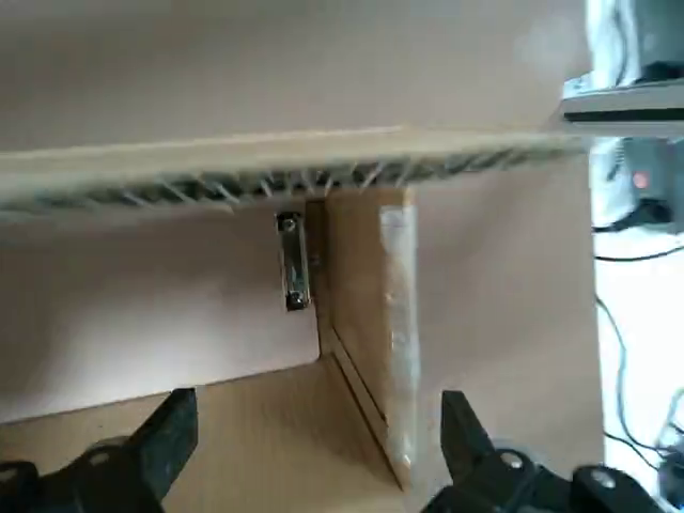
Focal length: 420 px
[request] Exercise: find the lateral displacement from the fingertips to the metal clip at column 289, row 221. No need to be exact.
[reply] 5 centimetres to the left.
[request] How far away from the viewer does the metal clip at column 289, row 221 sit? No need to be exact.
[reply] 40 centimetres.
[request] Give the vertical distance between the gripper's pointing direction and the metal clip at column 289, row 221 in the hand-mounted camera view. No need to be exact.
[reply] 6 centimetres up.
